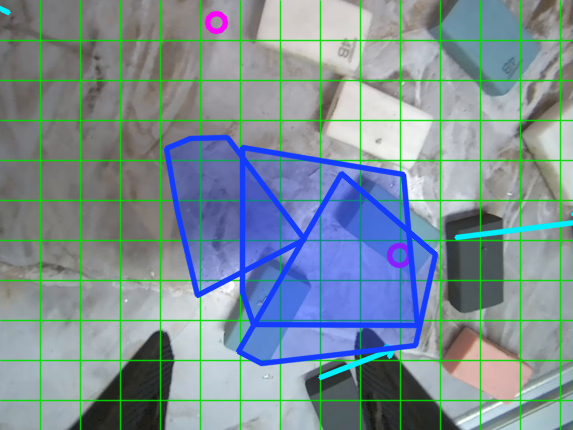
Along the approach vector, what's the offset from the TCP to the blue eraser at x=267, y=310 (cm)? The blue eraser at x=267, y=310 lies ahead of the gripper tips, along the gripper axis, by 3.6 centimetres.
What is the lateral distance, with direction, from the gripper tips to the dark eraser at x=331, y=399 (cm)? The side offset from the fingertips to the dark eraser at x=331, y=399 works out to 3.4 centimetres to the right.
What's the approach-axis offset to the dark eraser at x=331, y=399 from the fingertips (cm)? The forward distance from the fingertips along the approach axis to the dark eraser at x=331, y=399 is 2.6 centimetres.
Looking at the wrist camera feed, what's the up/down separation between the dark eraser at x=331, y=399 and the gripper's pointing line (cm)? From the hand camera's perspective, the dark eraser at x=331, y=399 is offset from the gripper centerline by 7.7 centimetres down.
